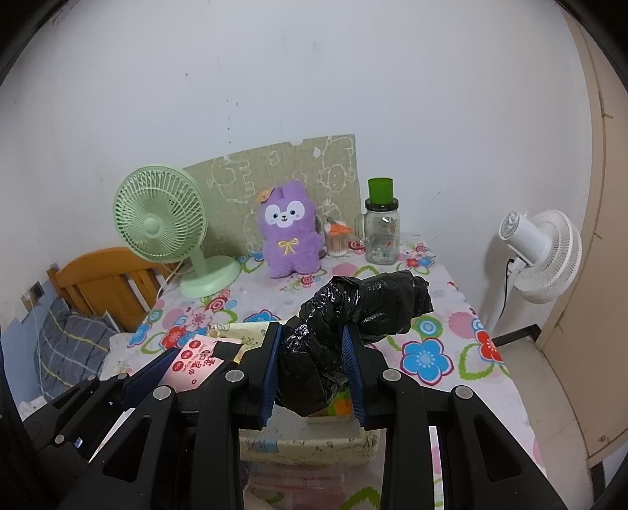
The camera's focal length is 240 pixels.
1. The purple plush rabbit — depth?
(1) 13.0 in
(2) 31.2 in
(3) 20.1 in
3
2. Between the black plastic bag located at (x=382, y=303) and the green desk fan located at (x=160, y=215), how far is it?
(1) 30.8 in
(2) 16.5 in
2
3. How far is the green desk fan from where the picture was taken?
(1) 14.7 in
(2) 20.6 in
1
